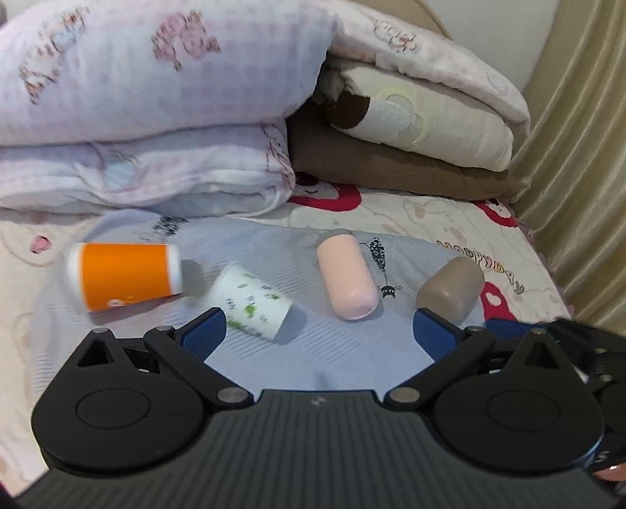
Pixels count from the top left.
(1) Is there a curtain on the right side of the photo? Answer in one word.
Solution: Yes
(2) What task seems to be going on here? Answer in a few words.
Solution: Picking up cups with a gripper
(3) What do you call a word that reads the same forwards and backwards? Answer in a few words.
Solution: A palindrome
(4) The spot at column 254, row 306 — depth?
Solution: 293 millimeters
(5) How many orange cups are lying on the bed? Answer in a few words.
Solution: One orange cup
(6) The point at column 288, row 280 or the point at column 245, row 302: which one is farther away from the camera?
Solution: the point at column 288, row 280
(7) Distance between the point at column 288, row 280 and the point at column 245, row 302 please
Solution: 105 millimeters
